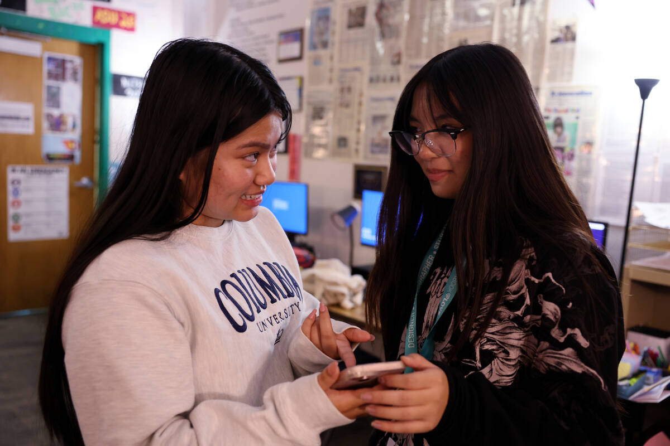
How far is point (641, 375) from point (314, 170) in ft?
8.36

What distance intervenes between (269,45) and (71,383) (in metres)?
3.80

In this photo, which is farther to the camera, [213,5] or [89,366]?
[213,5]

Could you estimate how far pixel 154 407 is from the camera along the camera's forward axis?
79 centimetres

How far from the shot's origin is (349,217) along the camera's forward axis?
3170 millimetres

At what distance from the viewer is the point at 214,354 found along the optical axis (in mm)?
901

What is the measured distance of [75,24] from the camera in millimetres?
4395

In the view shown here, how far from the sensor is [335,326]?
3.70 ft

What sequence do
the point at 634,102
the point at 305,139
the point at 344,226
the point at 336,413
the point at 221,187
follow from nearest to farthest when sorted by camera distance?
the point at 336,413 < the point at 221,187 < the point at 634,102 < the point at 344,226 < the point at 305,139

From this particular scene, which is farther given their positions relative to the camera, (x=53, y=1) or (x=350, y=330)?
(x=53, y=1)

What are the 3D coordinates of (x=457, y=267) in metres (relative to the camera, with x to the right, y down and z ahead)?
(0.23, 0.08, 0.96)

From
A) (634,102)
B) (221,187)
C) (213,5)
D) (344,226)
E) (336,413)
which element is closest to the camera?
(336,413)

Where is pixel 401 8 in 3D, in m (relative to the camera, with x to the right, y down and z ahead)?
(0.41, -1.31, 3.19)

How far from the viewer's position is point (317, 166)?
385 centimetres

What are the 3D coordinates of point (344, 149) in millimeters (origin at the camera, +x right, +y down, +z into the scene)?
(68, -511, 3611)

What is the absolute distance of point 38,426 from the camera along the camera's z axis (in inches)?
109

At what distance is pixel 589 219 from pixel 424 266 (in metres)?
1.47

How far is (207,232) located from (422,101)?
518 mm

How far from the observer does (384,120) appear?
3.31 meters

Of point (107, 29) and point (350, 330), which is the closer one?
point (350, 330)

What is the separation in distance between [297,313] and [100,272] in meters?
0.46

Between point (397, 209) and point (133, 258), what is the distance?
0.67 m

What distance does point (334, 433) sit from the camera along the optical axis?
9.42 feet
